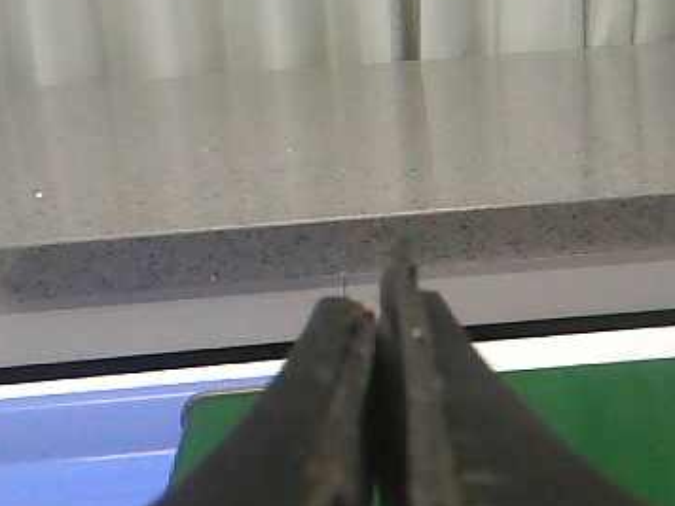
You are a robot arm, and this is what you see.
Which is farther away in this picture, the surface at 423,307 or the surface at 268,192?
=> Of the surface at 423,307 and the surface at 268,192, the more distant from the viewpoint is the surface at 268,192.
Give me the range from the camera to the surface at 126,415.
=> In this image, the depth of the surface at 126,415 is roughly 53.9 cm.
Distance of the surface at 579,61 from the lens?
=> The surface at 579,61 appears at a camera distance of 113.1 cm.
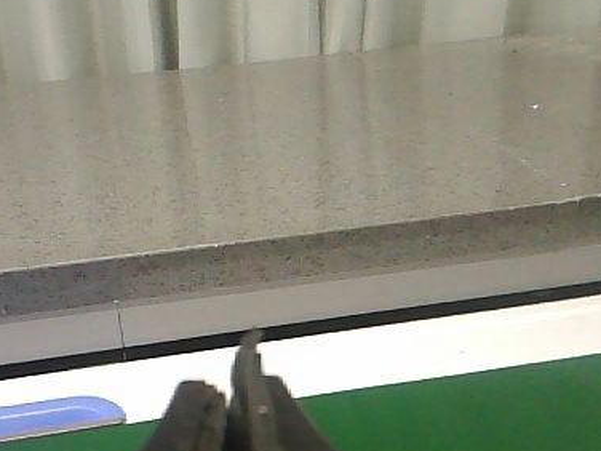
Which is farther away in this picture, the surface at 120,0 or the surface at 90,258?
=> Of the surface at 120,0 and the surface at 90,258, the more distant from the viewpoint is the surface at 120,0.
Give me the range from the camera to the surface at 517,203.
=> In this image, the depth of the surface at 517,203 is roughly 65.0 cm.
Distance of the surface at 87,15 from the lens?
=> The surface at 87,15 appears at a camera distance of 116.6 cm.
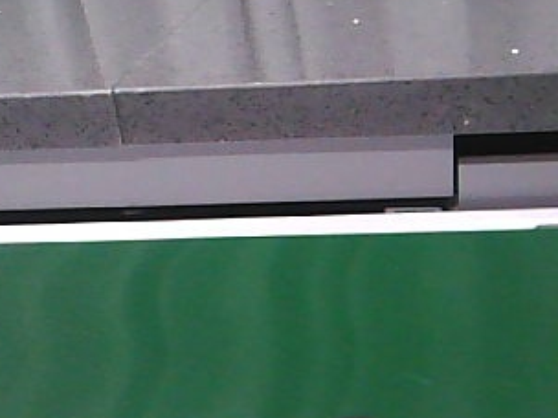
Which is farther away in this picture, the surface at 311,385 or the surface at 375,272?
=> Of the surface at 311,385 and the surface at 375,272, the more distant from the viewpoint is the surface at 375,272.
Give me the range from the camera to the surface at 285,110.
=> In this image, the depth of the surface at 285,110 is roughly 58.8 cm.
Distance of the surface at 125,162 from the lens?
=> The surface at 125,162 appears at a camera distance of 63.2 cm.
